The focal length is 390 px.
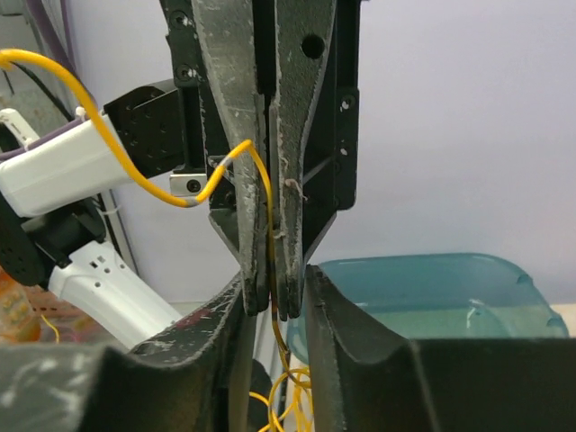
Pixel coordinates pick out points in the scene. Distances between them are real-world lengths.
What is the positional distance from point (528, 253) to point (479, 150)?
21.6 cm

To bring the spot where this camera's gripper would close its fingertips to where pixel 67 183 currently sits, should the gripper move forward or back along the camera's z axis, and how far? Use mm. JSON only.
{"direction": "forward", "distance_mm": 196}

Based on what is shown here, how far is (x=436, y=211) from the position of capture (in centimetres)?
64.8

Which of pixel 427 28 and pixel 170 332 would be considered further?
pixel 427 28

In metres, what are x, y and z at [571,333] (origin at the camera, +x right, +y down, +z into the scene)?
(0.435, 0.180, 0.582)

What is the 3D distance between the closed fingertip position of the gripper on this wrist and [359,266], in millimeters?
562

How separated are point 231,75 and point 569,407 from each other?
10.9 cm

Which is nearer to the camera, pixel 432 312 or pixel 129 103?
pixel 129 103

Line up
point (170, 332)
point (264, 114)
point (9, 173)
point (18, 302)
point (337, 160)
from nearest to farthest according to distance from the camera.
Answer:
1. point (170, 332)
2. point (264, 114)
3. point (337, 160)
4. point (9, 173)
5. point (18, 302)

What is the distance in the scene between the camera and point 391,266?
68.3 cm

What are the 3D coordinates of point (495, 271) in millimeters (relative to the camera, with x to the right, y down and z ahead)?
(344, 92, 636)

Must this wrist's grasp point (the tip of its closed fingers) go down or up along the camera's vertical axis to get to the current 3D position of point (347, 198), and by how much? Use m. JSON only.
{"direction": "up", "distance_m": 0.029}

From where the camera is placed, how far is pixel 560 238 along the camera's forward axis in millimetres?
647

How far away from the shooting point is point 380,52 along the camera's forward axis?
55.3cm

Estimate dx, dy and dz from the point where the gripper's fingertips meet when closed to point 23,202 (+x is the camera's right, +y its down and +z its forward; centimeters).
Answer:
(-24.8, -3.5, 21.9)

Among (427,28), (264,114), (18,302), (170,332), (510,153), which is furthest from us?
(18,302)

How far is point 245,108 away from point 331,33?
41 mm

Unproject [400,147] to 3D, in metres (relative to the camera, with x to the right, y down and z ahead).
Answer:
(0.176, -0.108, 0.608)

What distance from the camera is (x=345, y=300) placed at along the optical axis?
106 mm

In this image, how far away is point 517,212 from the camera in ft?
2.084

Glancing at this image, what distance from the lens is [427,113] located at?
58.2cm

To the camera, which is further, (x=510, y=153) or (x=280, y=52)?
(x=510, y=153)

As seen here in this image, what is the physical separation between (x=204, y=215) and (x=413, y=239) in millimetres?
368

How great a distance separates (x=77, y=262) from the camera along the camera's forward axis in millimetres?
404

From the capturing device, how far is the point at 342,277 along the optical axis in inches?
27.49

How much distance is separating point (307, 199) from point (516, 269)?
23.21 inches

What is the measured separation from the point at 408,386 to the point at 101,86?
674 millimetres
